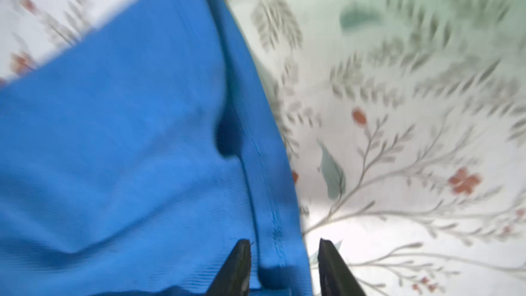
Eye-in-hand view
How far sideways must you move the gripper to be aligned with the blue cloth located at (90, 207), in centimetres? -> 12.2 centimetres left or so.
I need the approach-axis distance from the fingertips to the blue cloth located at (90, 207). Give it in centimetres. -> Approx. 3.5 centimetres.
